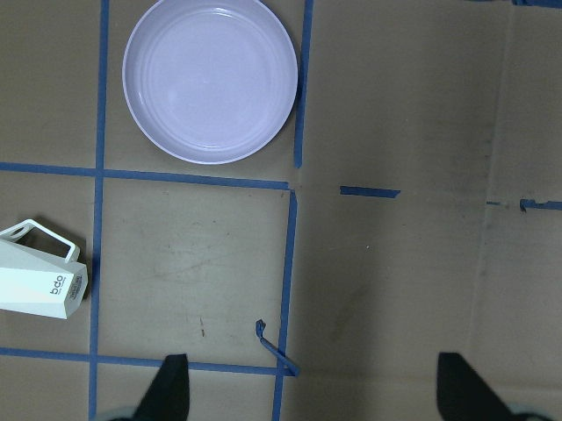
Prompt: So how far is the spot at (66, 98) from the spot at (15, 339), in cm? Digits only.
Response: 31.4

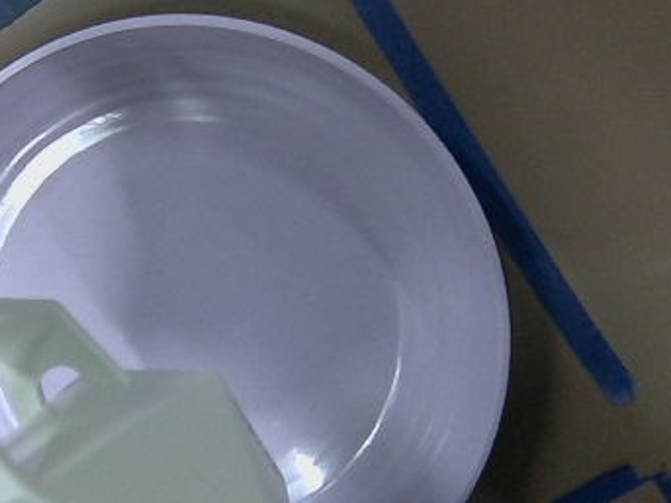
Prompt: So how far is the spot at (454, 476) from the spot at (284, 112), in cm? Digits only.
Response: 11.9

